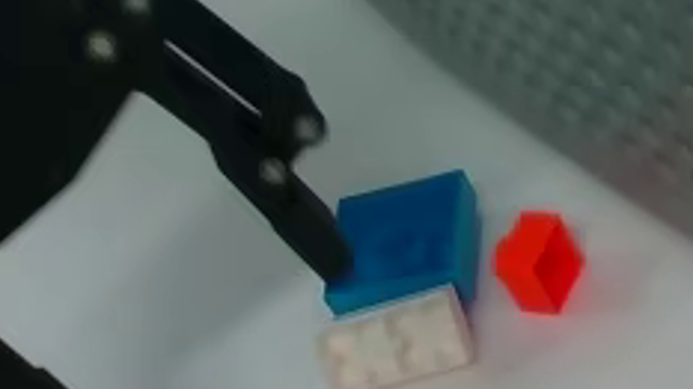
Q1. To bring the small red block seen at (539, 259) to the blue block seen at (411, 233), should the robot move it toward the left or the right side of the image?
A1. Left

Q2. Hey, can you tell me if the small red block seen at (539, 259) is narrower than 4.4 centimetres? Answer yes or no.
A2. Yes

